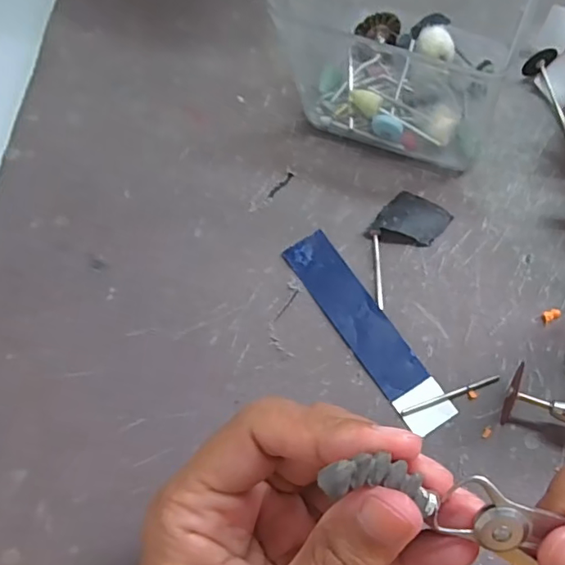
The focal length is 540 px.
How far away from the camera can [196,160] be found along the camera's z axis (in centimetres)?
28.7

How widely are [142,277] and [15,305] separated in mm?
52

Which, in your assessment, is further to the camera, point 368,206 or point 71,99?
point 71,99

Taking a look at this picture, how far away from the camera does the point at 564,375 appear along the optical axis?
20.6 cm

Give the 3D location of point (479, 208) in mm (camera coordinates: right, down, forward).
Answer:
(93, -35, 250)

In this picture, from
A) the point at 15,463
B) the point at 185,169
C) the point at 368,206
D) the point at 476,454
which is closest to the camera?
the point at 476,454

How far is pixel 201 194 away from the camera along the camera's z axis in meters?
0.277

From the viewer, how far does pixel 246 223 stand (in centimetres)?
26.4

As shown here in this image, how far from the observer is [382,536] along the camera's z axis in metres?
0.118

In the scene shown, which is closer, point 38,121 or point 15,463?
point 15,463

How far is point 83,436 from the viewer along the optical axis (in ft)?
0.757

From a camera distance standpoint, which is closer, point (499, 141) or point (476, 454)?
point (476, 454)

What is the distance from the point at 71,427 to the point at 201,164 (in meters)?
0.133

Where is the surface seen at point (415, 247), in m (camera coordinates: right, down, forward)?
(0.061, -0.015, 0.245)

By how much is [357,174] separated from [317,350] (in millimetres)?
91

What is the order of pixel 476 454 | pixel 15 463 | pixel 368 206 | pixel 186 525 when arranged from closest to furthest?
1. pixel 186 525
2. pixel 476 454
3. pixel 15 463
4. pixel 368 206

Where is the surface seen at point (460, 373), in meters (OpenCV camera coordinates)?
(0.075, 0.037, 0.214)

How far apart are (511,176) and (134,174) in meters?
0.177

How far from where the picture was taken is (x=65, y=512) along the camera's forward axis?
21.8 cm

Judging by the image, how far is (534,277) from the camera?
0.751ft

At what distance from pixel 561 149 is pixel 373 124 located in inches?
3.63

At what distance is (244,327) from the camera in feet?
0.791

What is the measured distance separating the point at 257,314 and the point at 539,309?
0.405 feet
